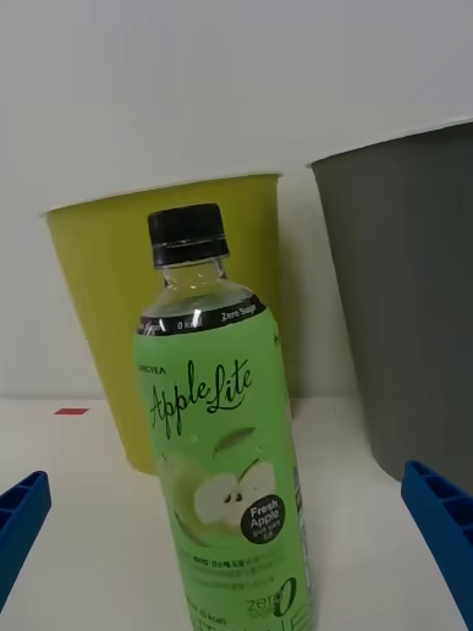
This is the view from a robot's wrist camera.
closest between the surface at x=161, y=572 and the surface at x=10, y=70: The surface at x=161, y=572.
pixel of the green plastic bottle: x=226, y=461
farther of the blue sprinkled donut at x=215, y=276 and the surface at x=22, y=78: No blue sprinkled donut visible.
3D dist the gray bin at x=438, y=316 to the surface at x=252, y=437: 15.0 cm.
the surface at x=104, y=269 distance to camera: 34.1 cm.
